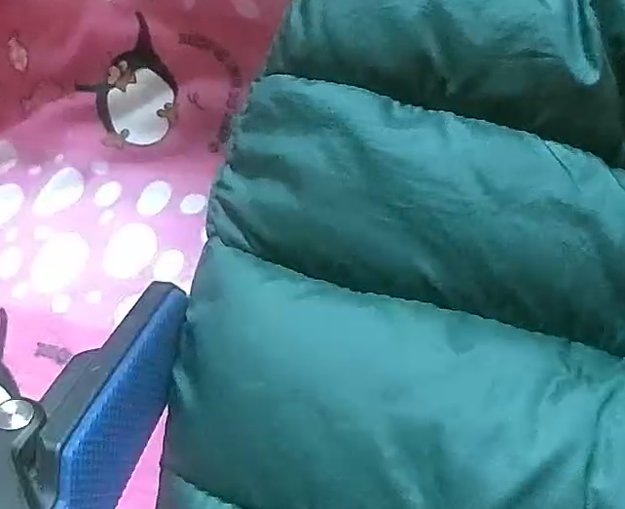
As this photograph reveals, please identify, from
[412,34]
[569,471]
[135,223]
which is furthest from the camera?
[135,223]

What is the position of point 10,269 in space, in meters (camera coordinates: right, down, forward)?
(-0.107, 0.010, 0.195)

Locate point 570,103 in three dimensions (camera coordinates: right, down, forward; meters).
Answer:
(0.046, -0.026, 0.098)

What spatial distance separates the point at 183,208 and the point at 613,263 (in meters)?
0.151

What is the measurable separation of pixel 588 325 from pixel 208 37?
7.11 inches

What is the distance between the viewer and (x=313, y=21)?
111mm

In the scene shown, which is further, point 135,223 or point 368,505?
point 135,223

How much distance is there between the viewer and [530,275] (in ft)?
0.312

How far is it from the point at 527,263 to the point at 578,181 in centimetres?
1.7

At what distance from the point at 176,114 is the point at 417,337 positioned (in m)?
0.162

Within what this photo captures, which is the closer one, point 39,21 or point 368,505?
point 368,505

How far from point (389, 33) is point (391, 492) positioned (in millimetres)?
79

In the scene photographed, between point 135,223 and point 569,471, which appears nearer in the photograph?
point 569,471

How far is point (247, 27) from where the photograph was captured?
21.6 cm

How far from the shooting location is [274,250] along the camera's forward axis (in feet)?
0.354

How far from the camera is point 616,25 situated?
95mm

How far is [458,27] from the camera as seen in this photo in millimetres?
99

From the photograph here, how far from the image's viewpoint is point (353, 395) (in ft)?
0.300

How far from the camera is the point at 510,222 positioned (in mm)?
95

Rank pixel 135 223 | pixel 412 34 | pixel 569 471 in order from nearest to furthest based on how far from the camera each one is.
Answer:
pixel 569 471 → pixel 412 34 → pixel 135 223

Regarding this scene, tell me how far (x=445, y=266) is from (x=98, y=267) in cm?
13.4

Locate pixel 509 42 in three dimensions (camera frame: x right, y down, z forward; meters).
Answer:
(0.035, -0.037, 0.097)

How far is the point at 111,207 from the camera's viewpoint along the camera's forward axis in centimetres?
20.9
